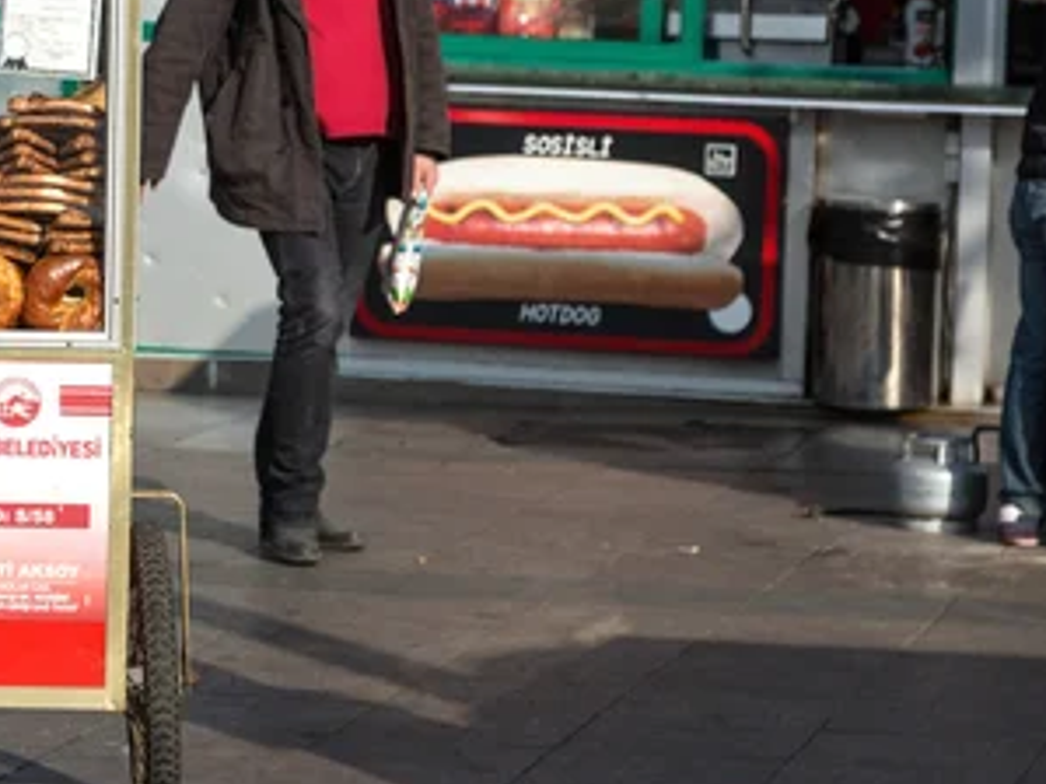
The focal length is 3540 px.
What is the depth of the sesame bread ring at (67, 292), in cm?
621.9
